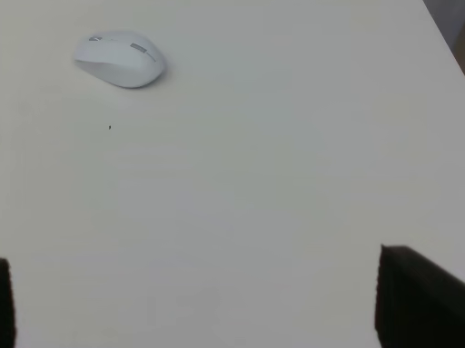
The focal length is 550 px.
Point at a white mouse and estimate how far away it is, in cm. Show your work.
Pixel: (123, 59)
Edge pixels: (109, 83), (131, 32)
Apparent size = sqrt((131 - 109)**2 + (83 - 32)**2) = 56 px
Physical size ~ 5.9 cm
Depth = focal length * physical size / apparent size = 550 * 5.9 / 56 = 57.9 cm
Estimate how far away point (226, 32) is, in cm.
60.7
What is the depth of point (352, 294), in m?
0.404
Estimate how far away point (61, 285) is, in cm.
40.1
